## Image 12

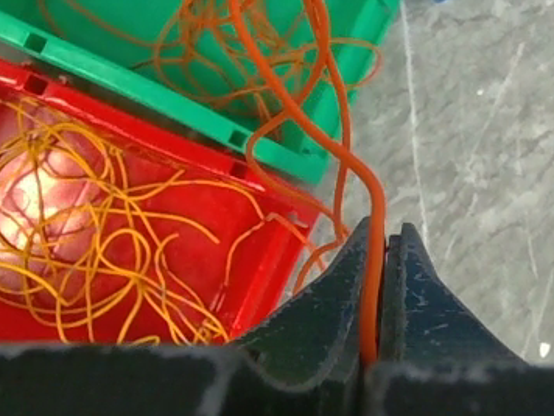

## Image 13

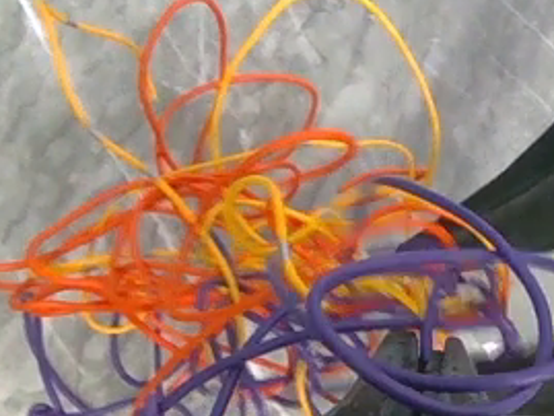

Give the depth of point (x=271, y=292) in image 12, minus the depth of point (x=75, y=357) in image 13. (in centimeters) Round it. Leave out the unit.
9
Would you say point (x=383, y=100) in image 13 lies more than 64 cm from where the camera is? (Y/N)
N
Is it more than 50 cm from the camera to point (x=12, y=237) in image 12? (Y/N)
N
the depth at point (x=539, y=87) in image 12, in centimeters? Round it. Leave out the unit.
42
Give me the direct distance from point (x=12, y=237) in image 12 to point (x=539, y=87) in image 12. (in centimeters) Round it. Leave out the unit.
32
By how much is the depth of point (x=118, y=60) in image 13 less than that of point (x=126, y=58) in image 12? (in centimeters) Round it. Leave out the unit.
9
